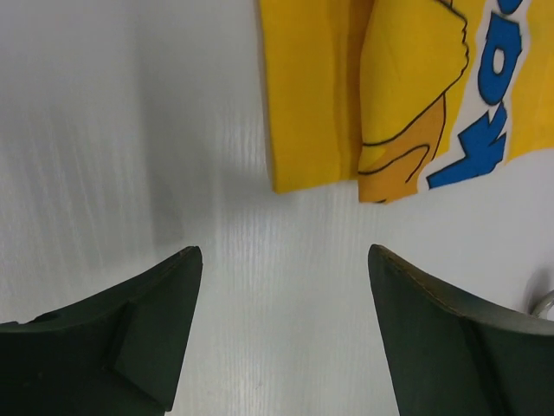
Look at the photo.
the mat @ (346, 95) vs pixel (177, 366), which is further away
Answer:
The farther one is the mat @ (346, 95).
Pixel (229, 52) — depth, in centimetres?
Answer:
Depth: 14.1 centimetres.
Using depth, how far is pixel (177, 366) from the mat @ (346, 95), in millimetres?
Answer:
roughly 141 millimetres
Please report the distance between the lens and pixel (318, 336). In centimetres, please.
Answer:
21.4 centimetres from the camera.
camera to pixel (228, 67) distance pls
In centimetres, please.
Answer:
Roughly 14.2 centimetres.
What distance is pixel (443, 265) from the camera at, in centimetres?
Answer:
Close to 24.8 centimetres.
